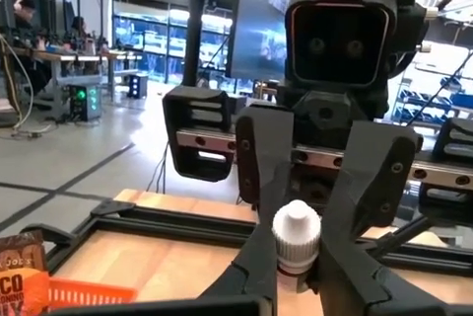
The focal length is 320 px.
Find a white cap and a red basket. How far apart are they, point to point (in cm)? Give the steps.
White cap: at (297, 225), depth ≈ 8.9 cm
Red basket: at (71, 292), depth ≈ 34.9 cm
Difference across the image ≈ 25.1 cm
Depth difference = 34.9 - 8.9 = 26.0 cm
Total distance = sqrt(difference across the image^2 + depth difference^2) = sqrt(25.1^2 + 26.0^2) = 36.1 cm
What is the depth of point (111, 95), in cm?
499.0
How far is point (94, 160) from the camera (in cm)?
307.2
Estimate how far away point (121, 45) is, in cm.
481.6
